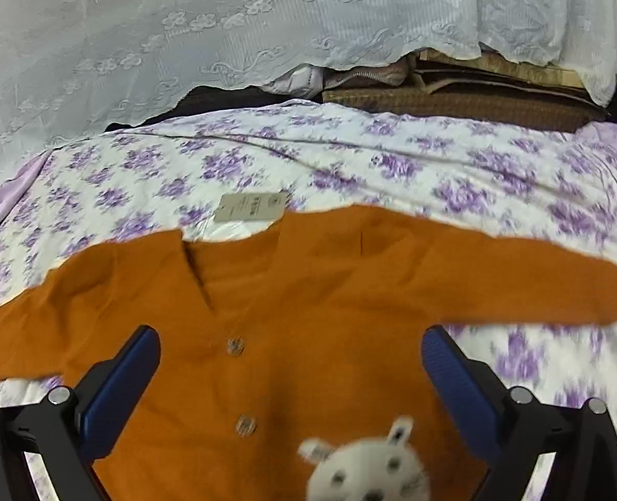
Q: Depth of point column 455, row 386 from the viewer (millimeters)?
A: 86 mm
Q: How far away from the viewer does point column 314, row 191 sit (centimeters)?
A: 36.1 cm
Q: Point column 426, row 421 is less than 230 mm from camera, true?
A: Yes
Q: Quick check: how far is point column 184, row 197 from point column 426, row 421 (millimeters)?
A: 365 mm
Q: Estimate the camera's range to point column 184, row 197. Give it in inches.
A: 15.2 in
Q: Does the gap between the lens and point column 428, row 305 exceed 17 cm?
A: Yes
